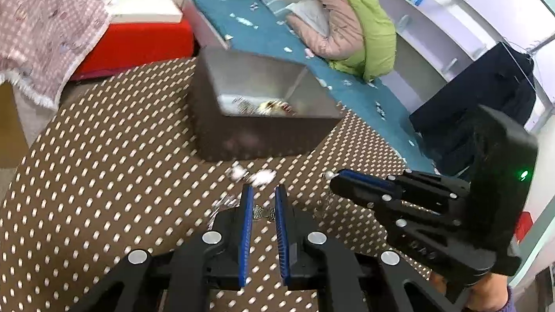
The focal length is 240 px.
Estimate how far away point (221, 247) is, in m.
0.070
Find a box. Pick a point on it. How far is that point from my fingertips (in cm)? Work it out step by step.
Where the fingertips would meet: at (262, 194), depth ≈ 13.1 cm
Box: at (224, 74), depth ≈ 26.1 cm
Forward = object depth - fingertip depth = 26.1 - 13.1 = 13.0 cm
Right of the fingertips ≈ -4.2 cm
Down from the fingertips ≈ -9.8 cm
Distance = √(forward² + right² + down²) = √(13.0² + (-4.2)² + (-9.8)²) = 16.8 cm
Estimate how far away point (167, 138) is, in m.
0.217
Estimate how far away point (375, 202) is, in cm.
15.8
